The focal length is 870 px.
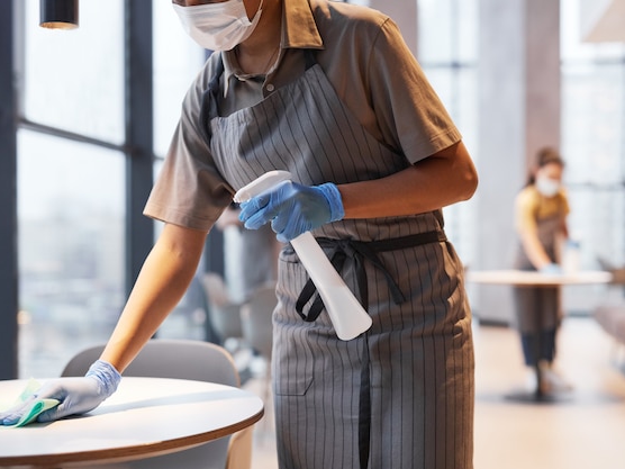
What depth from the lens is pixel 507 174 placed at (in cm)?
959

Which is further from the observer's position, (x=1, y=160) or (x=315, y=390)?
(x=1, y=160)

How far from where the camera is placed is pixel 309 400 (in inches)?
66.2

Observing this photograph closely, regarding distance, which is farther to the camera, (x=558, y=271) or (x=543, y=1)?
(x=543, y=1)

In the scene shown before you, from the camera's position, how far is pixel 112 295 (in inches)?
178

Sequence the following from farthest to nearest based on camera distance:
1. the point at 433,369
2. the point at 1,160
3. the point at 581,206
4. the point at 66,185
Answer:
1. the point at 581,206
2. the point at 66,185
3. the point at 1,160
4. the point at 433,369

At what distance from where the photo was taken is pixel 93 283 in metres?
4.18

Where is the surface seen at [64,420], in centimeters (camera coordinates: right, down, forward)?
(-43, 32, 151)

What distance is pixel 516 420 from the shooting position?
5030 millimetres

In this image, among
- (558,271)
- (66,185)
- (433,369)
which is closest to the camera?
(433,369)

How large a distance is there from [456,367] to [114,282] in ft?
10.6

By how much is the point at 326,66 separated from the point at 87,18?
9.47 ft

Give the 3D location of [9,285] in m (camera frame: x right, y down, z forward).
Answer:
(-1.05, 0.18, 3.04)

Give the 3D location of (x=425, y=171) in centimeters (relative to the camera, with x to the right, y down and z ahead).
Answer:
(20, -11, 152)

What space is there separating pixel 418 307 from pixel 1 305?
192cm

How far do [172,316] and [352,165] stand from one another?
161 inches

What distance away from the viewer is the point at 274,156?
5.43ft

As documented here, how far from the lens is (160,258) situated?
71.6 inches

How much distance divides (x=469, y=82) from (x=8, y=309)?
8.94 metres

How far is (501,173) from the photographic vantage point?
9625 millimetres

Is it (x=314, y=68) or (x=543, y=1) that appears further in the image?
(x=543, y=1)

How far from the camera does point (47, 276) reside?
3.55 metres

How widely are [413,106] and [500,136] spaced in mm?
8406
